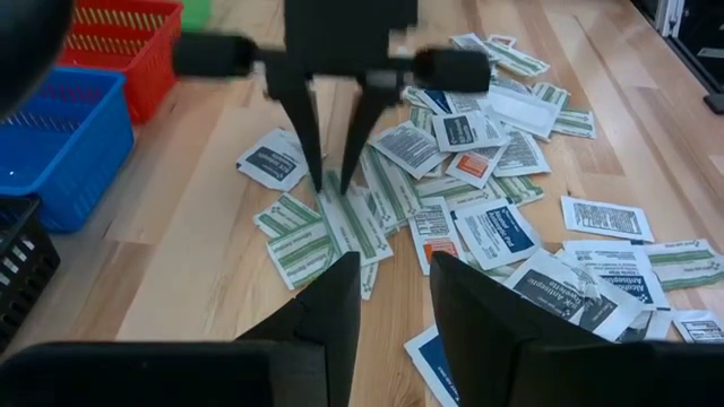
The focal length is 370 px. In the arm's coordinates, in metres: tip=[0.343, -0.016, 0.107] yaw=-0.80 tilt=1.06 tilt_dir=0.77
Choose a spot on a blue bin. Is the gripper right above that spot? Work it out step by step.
Blue bin: at (63, 152)
Where the gripper would land: (381, 382)
Gap right in the picture ≈ -0.185 m
Gap up in the picture ≈ 0.104 m
Picture right, in the arm's axes = (cos(yaw), sin(yaw)) = (cos(-0.80), sin(-0.80)) = (0.697, -0.717)
Picture up, in the arm's axes = (-sin(yaw), cos(yaw)) = (0.717, 0.697)
Move = gap right * picture right + gap up * picture up = -0.185 * (0.697, -0.717) + 0.104 * (0.717, 0.697) = (-0.054, 0.205) m
Target = tip + move = (0.343, -0.016) + (-0.054, 0.205) = (0.289, 0.189) m
Length of the move = sqrt((-0.054)^2 + 0.205^2) = 0.212 m
Lined up (within 0.02 m)? 0.212 >= 0.02, so no
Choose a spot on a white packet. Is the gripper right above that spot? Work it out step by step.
White packet: at (433, 232)
Where the gripper would land: (381, 382)
Gap right in the picture ≈ 0.039 m
Gap up in the picture ≈ 0.099 m
Picture right, in the arm's axes = (cos(yaw), sin(yaw)) = (cos(-0.80), sin(-0.80)) = (0.697, -0.717)
Picture up, in the arm's axes = (-sin(yaw), cos(yaw)) = (0.717, 0.697)
Move = gap right * picture right + gap up * picture up = 0.039 * (0.697, -0.717) + 0.099 * (0.717, 0.697) = (0.098, 0.041) m
Target = tip + move = (0.343, -0.016) + (0.098, 0.041) = (0.441, 0.025) m
Length of the move = sqrt(0.098^2 + 0.041^2) = 0.106 m
Lined up (within 0.02 m)? 0.106 >= 0.02, so no
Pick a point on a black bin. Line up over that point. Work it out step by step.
Black bin: at (28, 254)
Where the gripper would land: (381, 382)
Gap right in the picture ≈ -0.192 m
Gap up in the picture ≈ 0.052 m
Picture right, in the arm's axes = (cos(yaw), sin(yaw)) = (cos(-0.80), sin(-0.80)) = (0.697, -0.717)
Picture up, in the arm's axes = (-sin(yaw), cos(yaw)) = (0.717, 0.697)
Move = gap right * picture right + gap up * picture up = -0.192 * (0.697, -0.717) + 0.052 * (0.717, 0.697) = (-0.097, 0.174) m
Target = tip + move = (0.343, -0.016) + (-0.097, 0.174) = (0.246, 0.158) m
Length of the move = sqrt((-0.097)^2 + 0.174^2) = 0.199 m
Lined up to begin with (within 0.02 m)? 0.199 >= 0.02, so no
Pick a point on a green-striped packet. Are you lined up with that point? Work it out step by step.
Green-striped packet: at (287, 215)
Where the gripper would land: (381, 382)
Gap right in the picture ≈ -0.065 m
Gap up in the picture ≈ 0.109 m
Picture right, in the arm's axes = (cos(yaw), sin(yaw)) = (cos(-0.80), sin(-0.80)) = (0.697, -0.717)
Picture up, in the arm's axes = (-sin(yaw), cos(yaw)) = (0.717, 0.697)
Move = gap right * picture right + gap up * picture up = -0.065 * (0.697, -0.717) + 0.109 * (0.717, 0.697) = (0.033, 0.123) m
Target = tip + move = (0.343, -0.016) + (0.033, 0.123) = (0.376, 0.107) m
Length of the move = sqrt(0.033^2 + 0.123^2) = 0.127 m
Lined up (within 0.02 m)? 0.127 >= 0.02, so no
